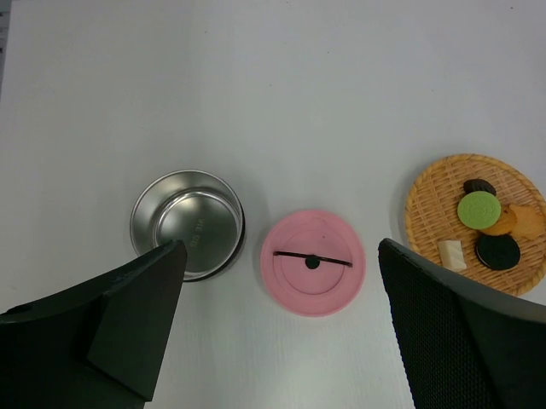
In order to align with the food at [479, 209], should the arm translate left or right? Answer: right
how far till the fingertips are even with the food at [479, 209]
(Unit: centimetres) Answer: 16.8 cm
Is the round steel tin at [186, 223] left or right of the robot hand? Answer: left
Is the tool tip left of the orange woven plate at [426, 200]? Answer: yes
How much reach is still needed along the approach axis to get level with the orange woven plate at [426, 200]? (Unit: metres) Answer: 0.186 m
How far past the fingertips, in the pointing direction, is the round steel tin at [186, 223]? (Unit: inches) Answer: 6.2 in
